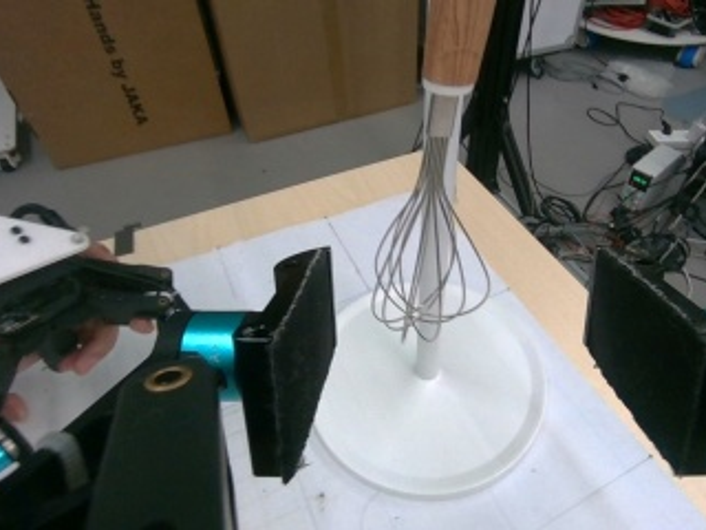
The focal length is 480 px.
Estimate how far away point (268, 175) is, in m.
1.714
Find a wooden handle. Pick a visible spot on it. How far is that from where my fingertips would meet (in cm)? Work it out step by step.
Where the fingertips would meet: pixel (449, 292), depth ≈ 11.2 cm
Wooden handle: pixel (462, 32), depth ≈ 15.7 cm
Forward = object depth − fingertip depth = 15.7 − 11.2 = 4.5 cm
Right of the fingertips ≈ 0.8 cm
Down from the fingertips ≈ -8.3 cm
Straight-line distance = √(forward² + right² + down²) = √(4.5² + 0.8² + (-8.3)²) = 9.5 cm
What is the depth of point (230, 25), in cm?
153.8
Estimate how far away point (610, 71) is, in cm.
229.0
